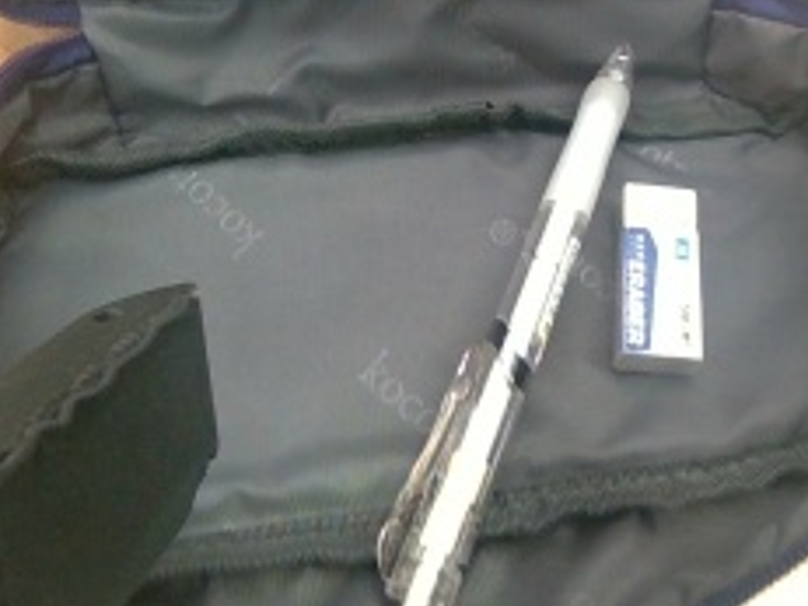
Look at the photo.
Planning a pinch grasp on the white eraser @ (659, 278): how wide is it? The white eraser @ (659, 278): about 1.6 cm.
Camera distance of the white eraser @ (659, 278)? It's roughly 16.6 cm from the lens.
